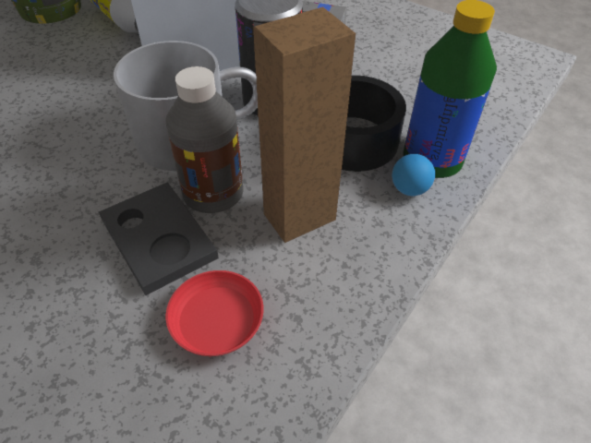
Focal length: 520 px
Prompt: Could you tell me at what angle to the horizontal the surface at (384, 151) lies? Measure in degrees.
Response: About 90°

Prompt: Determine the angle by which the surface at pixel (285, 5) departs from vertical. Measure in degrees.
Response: About 89°

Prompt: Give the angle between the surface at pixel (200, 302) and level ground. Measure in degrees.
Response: About 0°

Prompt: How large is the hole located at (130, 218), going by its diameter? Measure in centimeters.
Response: About 2 cm

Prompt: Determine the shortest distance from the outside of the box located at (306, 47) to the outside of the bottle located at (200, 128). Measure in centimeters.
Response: About 3 cm

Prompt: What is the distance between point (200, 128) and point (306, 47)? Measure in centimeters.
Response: About 13 cm

